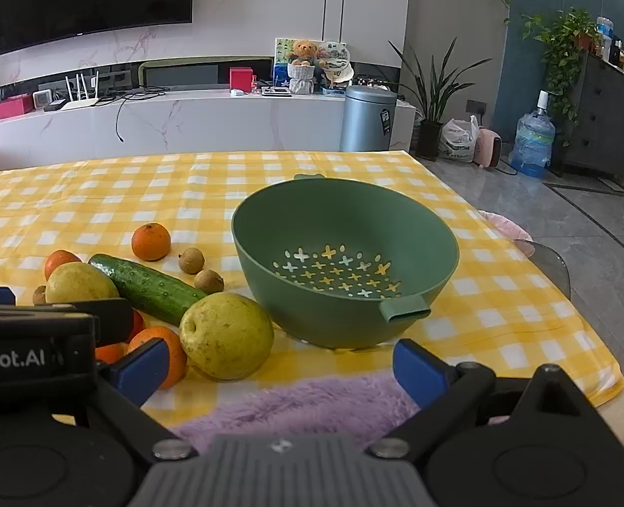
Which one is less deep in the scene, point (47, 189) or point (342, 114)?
point (47, 189)
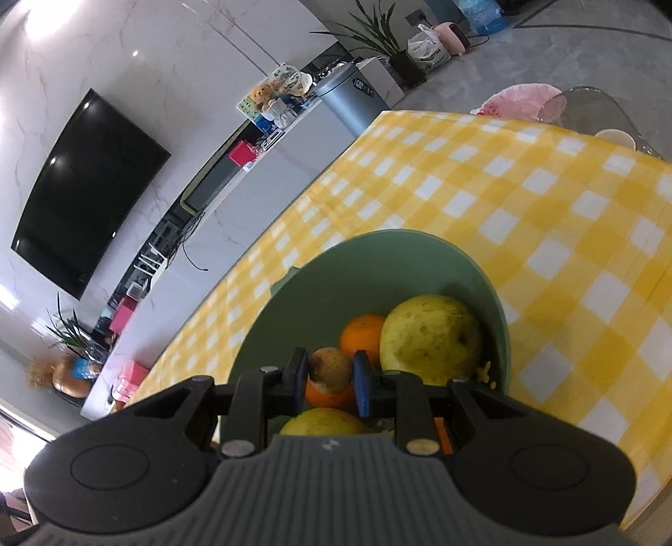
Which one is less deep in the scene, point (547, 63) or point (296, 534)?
point (296, 534)
